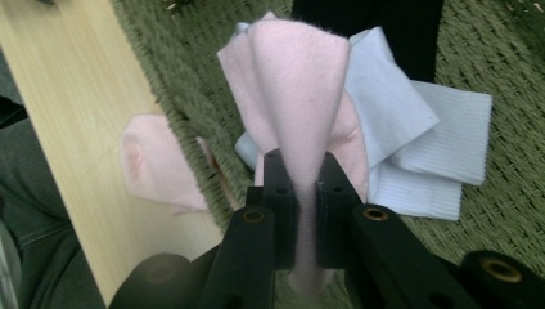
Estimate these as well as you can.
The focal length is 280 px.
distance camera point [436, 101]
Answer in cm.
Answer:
21.1 cm
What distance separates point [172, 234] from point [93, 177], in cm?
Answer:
10.3 cm
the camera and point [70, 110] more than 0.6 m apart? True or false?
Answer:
false
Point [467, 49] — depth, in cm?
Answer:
22.3 cm
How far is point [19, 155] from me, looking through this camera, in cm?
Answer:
37.2 cm
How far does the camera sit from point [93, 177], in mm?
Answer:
279 mm
